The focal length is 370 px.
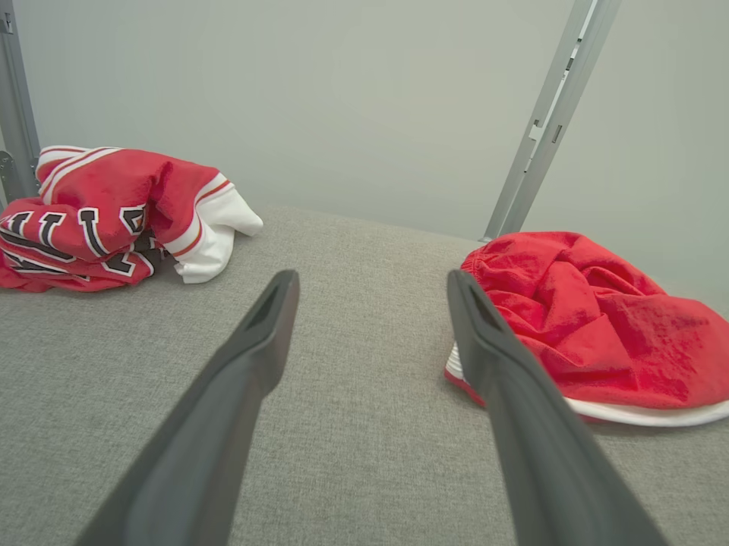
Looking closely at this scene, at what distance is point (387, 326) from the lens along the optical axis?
30.2 cm

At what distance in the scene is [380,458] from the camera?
0.21 metres

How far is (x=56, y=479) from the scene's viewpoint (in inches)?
6.90

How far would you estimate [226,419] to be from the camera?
66 millimetres

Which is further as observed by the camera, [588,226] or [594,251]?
[588,226]

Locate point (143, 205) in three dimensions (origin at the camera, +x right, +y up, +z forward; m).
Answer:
(-0.153, 0.047, 0.252)

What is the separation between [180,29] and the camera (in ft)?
2.03

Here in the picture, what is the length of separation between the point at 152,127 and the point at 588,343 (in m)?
0.80

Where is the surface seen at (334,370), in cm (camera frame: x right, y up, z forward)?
(-2.1, -6.7, 25.6)

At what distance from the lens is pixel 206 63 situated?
2.126 feet

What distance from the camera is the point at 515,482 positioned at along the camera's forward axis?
0.214ft

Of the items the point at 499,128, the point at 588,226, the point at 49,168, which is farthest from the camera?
the point at 588,226

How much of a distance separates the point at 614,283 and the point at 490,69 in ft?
1.69

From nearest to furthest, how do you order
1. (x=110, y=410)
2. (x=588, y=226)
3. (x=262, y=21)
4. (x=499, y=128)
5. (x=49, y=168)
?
1. (x=110, y=410)
2. (x=49, y=168)
3. (x=262, y=21)
4. (x=499, y=128)
5. (x=588, y=226)

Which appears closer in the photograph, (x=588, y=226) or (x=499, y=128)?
(x=499, y=128)

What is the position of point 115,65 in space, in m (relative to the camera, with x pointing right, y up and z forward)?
(-0.457, 0.381, 0.647)

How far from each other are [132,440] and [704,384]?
1.181 ft

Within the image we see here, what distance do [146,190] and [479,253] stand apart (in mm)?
291

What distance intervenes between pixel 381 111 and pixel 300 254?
445 millimetres

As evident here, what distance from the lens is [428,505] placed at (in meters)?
0.20

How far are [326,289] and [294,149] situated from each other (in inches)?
19.46

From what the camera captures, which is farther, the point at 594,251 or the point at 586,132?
the point at 586,132

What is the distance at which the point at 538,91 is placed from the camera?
2.222 ft
